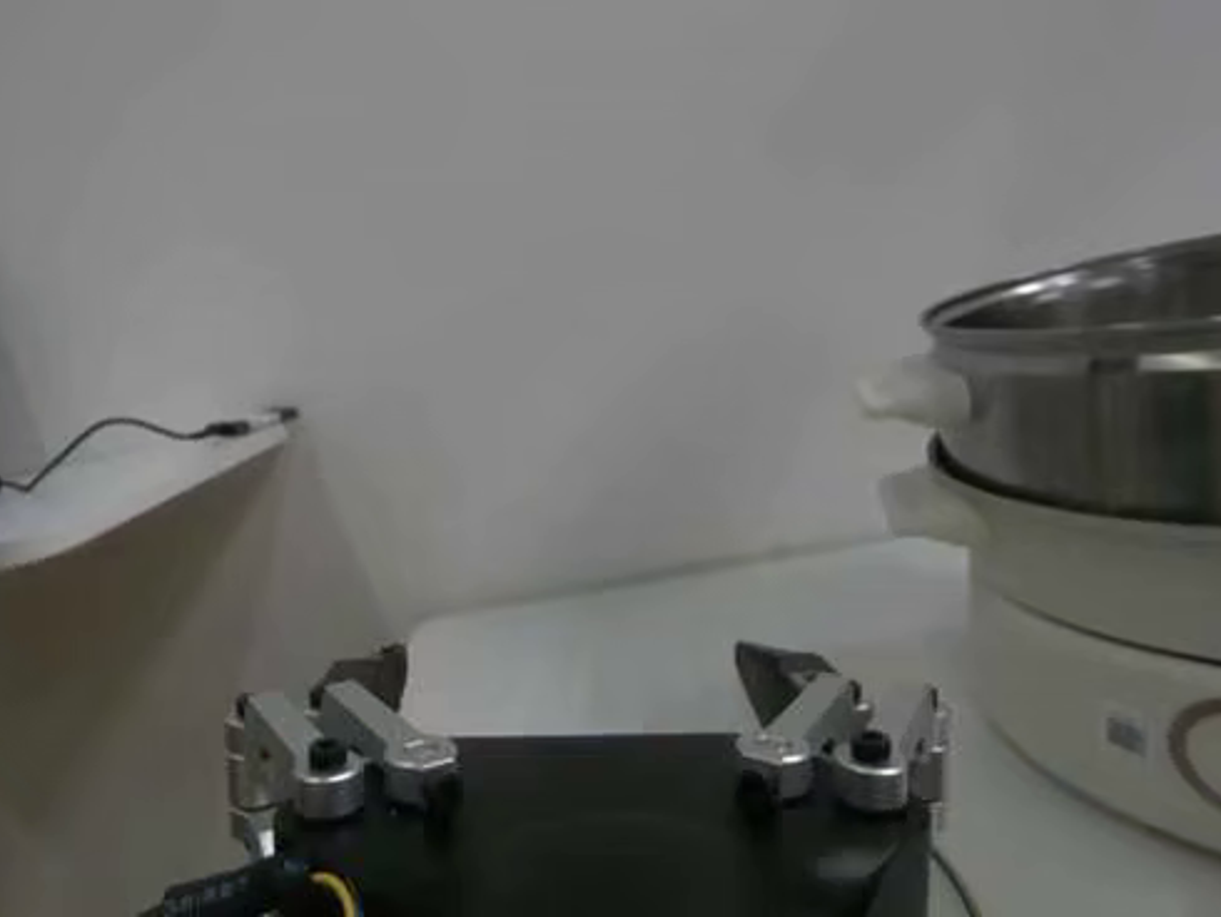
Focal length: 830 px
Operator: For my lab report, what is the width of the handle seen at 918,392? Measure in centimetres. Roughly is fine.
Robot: Something like 5cm.
